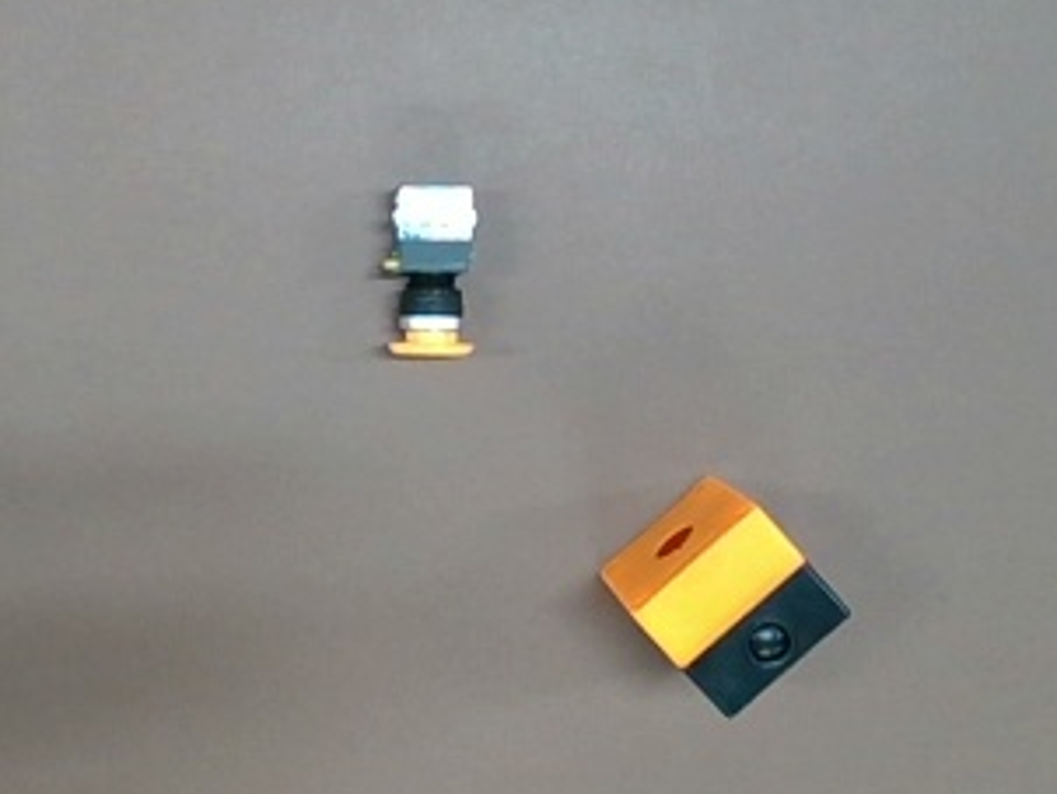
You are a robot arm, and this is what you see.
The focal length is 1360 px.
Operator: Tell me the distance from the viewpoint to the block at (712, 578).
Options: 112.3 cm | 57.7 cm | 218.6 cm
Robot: 57.7 cm
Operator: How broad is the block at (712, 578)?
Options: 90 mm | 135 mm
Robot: 90 mm
